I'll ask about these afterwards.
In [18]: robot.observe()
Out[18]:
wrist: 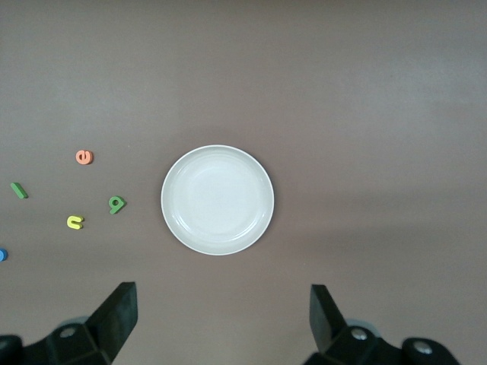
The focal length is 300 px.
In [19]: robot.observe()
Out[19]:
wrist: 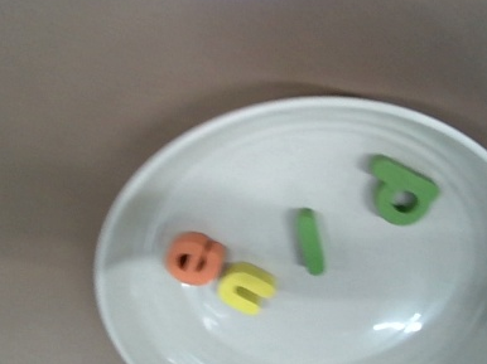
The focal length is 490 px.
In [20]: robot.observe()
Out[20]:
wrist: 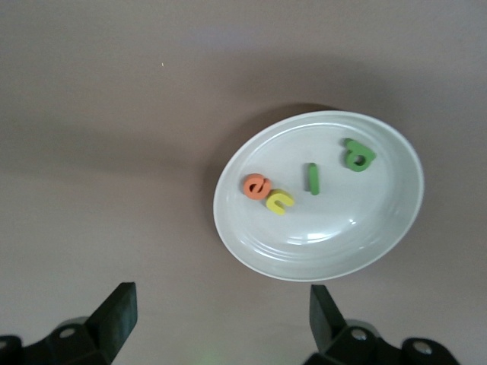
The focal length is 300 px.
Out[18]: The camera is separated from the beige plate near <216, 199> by 53.8 centimeters.
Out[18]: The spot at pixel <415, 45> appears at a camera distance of 50.7 centimeters.
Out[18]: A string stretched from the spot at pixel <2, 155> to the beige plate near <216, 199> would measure 39.4 centimeters.
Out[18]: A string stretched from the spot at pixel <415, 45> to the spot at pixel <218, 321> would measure 62.3 centimeters.
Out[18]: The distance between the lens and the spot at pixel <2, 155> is 52.4 centimeters.
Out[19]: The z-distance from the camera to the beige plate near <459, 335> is 23.5 centimeters.
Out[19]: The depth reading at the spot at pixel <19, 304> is 26.4 centimeters.
